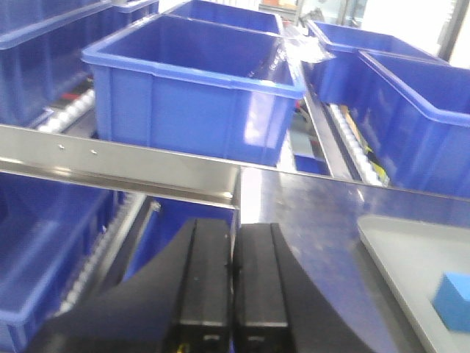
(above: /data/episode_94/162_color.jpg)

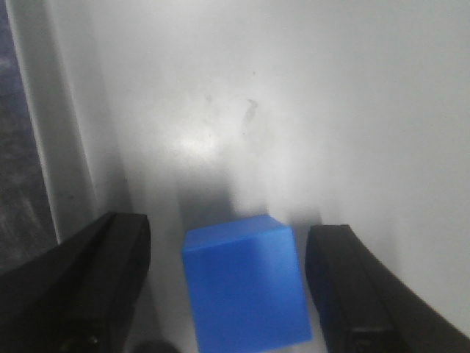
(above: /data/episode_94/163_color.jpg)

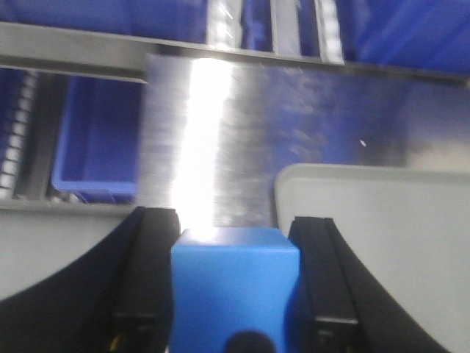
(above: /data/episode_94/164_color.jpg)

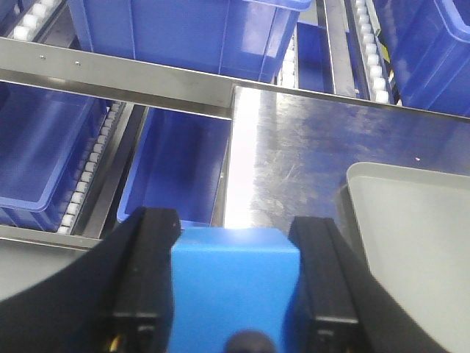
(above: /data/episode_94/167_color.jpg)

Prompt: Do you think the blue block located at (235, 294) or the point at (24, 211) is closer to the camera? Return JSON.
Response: {"answer": "blue block located at (235, 294)"}

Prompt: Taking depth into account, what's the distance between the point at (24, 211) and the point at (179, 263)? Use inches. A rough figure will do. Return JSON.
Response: {"answer_in": 36}

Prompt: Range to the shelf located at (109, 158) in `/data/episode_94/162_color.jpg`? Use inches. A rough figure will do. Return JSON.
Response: {"answer_in": 25}

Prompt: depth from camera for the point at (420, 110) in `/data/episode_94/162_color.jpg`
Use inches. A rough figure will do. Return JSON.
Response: {"answer_in": 24}

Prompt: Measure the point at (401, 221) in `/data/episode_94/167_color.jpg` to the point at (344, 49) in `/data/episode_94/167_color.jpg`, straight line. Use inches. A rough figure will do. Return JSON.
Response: {"answer_in": 15}

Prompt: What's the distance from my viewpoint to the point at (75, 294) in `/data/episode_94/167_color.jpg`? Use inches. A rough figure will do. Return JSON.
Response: {"answer_in": 3}

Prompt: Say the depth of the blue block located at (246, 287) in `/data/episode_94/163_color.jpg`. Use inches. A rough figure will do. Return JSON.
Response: {"answer_in": 4}

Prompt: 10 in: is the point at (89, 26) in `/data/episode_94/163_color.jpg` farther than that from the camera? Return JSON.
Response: {"answer": false}

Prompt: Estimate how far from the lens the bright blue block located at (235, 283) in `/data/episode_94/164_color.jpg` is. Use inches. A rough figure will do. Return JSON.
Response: {"answer_in": 4}

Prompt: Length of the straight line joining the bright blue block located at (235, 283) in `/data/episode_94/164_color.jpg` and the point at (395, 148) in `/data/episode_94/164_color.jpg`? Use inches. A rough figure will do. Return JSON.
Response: {"answer_in": 15}

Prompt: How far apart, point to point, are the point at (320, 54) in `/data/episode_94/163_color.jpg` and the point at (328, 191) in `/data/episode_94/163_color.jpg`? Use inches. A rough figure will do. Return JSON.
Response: {"answer_in": 2}

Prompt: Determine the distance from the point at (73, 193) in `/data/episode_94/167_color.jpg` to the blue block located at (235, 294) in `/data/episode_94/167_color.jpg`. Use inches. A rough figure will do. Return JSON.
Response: {"answer_in": 43}

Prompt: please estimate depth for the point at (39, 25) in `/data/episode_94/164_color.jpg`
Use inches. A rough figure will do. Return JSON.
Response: {"answer_in": 17}

